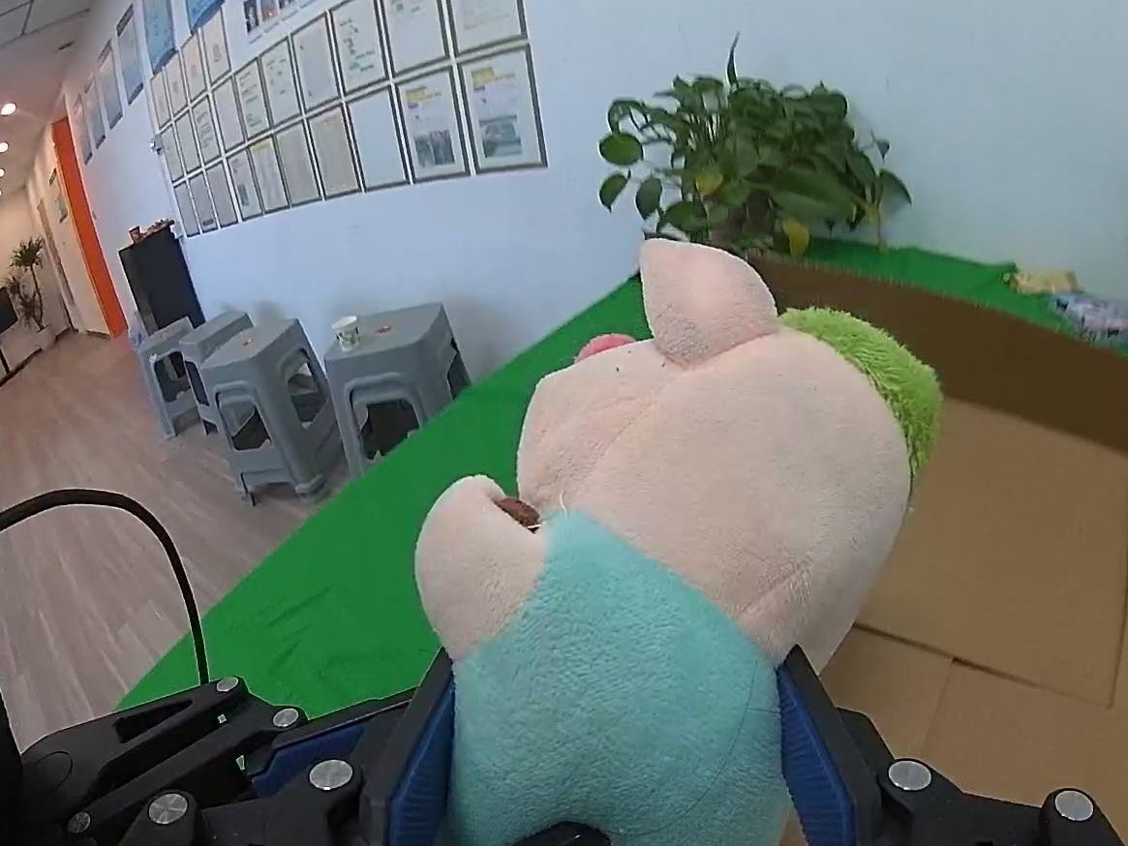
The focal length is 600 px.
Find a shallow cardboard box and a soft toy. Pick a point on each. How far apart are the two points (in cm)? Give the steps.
Shallow cardboard box: at (1122, 600), depth ≈ 28.1 cm
Soft toy: at (703, 517), depth ≈ 10.6 cm
Difference across the image ≈ 31.2 cm
Depth difference = 28.1 − 10.6 = 17.5 cm
Total distance = √(difference across the image² + depth difference²) = √(31.2² + 17.5²) = 35.8 cm
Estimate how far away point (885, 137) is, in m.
0.90
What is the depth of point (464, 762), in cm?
9.7
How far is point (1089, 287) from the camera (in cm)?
83.7
